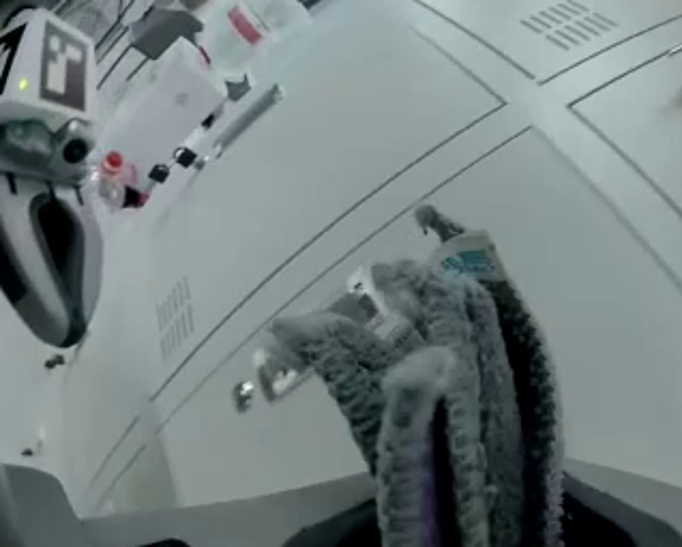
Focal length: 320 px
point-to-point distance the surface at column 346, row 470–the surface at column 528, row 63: 13 in
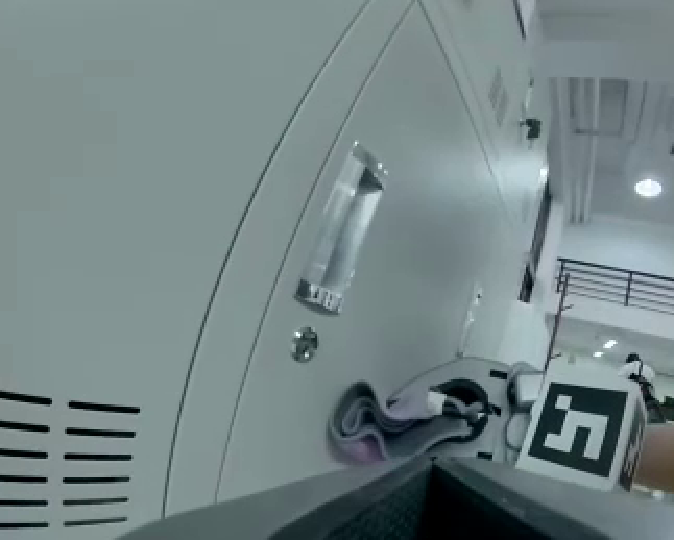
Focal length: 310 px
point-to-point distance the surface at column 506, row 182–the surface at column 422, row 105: 11 in
